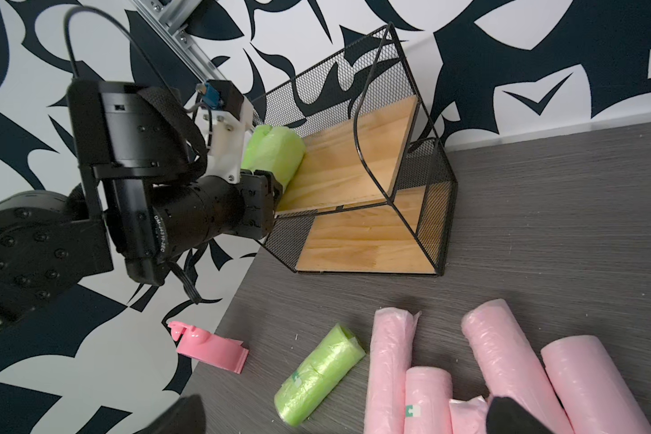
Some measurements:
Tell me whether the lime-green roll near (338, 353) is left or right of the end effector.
left

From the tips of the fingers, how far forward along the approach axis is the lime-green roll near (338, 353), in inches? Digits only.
9.1

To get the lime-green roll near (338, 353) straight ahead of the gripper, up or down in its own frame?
down

